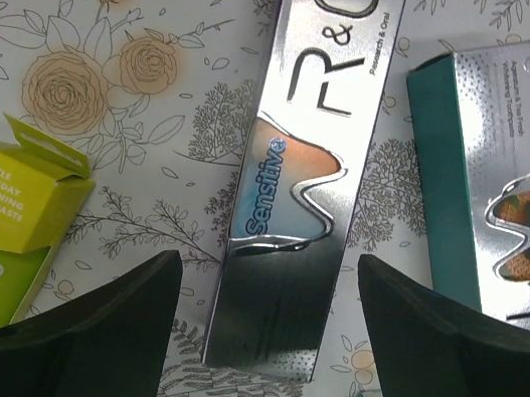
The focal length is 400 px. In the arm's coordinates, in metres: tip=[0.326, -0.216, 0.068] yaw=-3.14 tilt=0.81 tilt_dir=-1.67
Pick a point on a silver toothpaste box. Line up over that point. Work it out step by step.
Silver toothpaste box: at (338, 17)
Spot straight below the gripper: (265, 258)
Offset right in the picture ≈ 0.026 m
Offset up in the picture ≈ 0.093 m
Picture right, in the arm's axes = (cos(yaw), sin(yaw)) = (cos(-3.14), sin(-3.14)) = (-1.000, -0.002)
Picture up, in the arm's axes = (-sin(yaw), cos(yaw)) = (0.002, -1.000)
Move = offset right × picture right + offset up × picture up = 0.026 × (-1.000, -0.002) + 0.093 × (0.002, -1.000) = (-0.026, -0.093) m
Target = tip + move = (0.326, -0.216) + (-0.026, -0.093) = (0.300, -0.309) m
Distance to move = √((-0.026)² + (-0.093)²) = 0.097 m
Lined up to begin with (within 0.02 m)? 0.097 ≥ 0.02, so no
